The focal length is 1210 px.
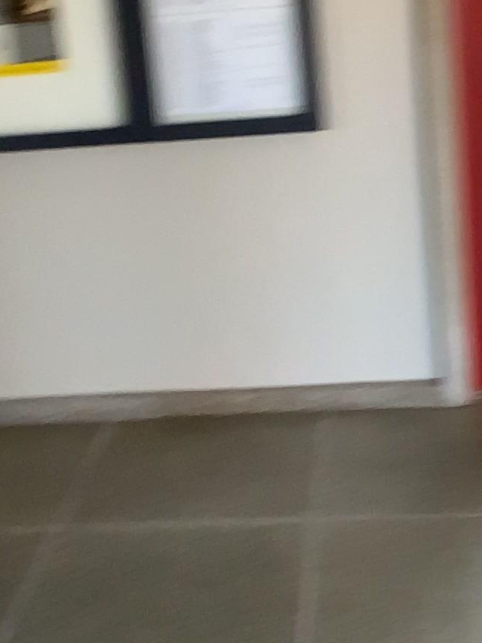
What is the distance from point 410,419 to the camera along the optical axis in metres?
3.65

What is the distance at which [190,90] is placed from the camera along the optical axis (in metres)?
3.54

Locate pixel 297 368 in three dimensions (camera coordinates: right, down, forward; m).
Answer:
(0.18, 0.14, 3.80)

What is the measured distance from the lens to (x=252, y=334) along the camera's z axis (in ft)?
12.4

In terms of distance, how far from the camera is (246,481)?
3387 millimetres

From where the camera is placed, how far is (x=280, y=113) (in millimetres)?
3527

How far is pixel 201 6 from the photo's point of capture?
343cm

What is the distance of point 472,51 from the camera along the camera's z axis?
3393 mm

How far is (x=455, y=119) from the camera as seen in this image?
11.3 feet

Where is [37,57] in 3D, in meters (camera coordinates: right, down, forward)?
(-0.61, -0.78, 3.55)

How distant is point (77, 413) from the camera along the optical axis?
3901 millimetres
